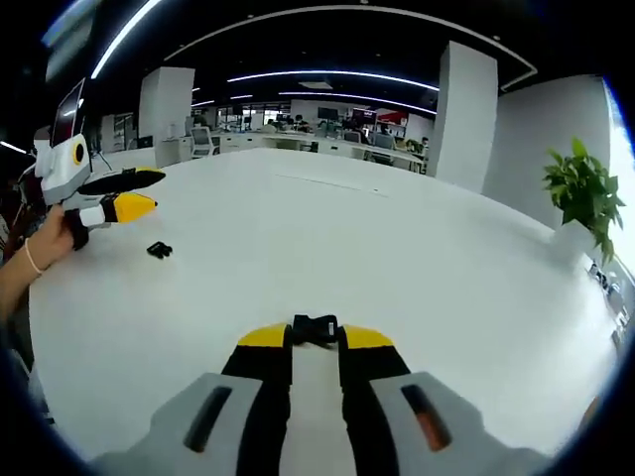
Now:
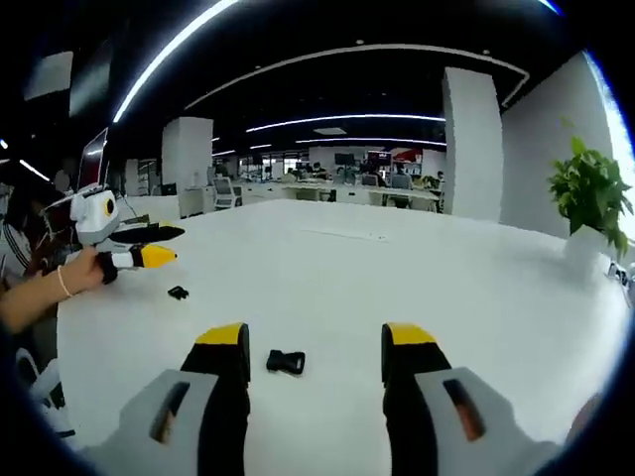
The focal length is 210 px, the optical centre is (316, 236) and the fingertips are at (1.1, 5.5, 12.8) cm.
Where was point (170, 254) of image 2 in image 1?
[148, 203]
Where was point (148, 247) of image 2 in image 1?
[122, 196]
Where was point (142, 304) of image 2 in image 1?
[119, 268]
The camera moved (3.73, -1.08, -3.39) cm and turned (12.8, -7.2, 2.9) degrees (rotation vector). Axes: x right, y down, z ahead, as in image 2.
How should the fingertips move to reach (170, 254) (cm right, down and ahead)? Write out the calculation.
In image 1: (148, 203)
Lens distortion: too large to triangulate
Depth ≈ 24.2 cm
Right of the camera ≈ -20.6 cm
Down from the camera ≈ 2.5 cm
Offset = (right, down, depth) - fingertips = (-20.6, 2.5, 24.2) - (1.1, 5.5, 12.8) = (-21.7, -3.0, 11.4) cm
Between the fingers? no
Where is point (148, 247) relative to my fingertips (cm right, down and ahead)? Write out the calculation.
In image 1: (122, 196)
Lens distortion: too large to triangulate
Depth ≈ 21.7 cm
Right of the camera ≈ -22.9 cm
Down from the camera ≈ 1.4 cm
Offset = (right, down, depth) - fingertips = (-22.9, 1.4, 21.7) - (1.1, 5.5, 12.8) = (-24.0, -4.1, 8.9) cm
Between the fingers? no
